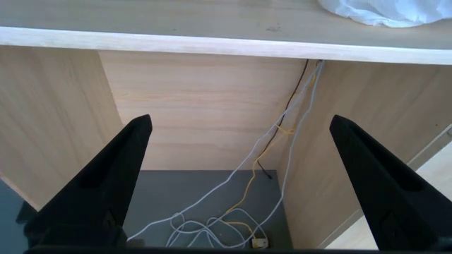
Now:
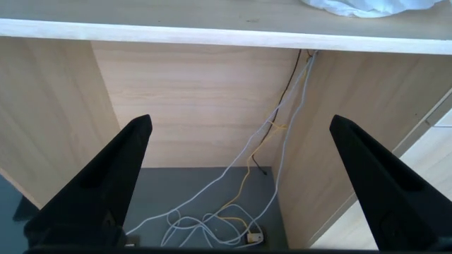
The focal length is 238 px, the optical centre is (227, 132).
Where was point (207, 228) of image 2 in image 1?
[212, 233]
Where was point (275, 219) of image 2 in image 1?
[280, 224]
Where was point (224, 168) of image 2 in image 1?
[231, 171]
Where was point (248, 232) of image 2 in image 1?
[253, 237]
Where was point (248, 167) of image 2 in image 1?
[254, 171]
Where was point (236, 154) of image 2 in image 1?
[241, 158]
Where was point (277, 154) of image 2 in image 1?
[282, 158]
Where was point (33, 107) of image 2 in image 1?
[39, 113]
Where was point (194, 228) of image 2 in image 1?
[198, 233]
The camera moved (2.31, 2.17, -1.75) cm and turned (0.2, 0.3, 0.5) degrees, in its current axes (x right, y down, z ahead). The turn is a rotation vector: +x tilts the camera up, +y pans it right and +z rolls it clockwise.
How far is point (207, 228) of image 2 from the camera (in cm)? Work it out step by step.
In image 1: (212, 233)
Lens distortion: small
Without the rotation = (212, 233) rotated by (-0.2, -0.3, -0.5) degrees = (212, 234)
Parallax in y = 234 - 228 = 6 px, too small to triangulate
Depth ≈ 121.2 cm
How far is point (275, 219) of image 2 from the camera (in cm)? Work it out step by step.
In image 1: (280, 224)
Lens distortion: small
Without the rotation = (280, 224) rotated by (-0.2, -0.3, -0.5) degrees = (280, 224)
Parallax in x = 280 - 275 = 5 px, too small to triangulate
Depth ≈ 126.5 cm
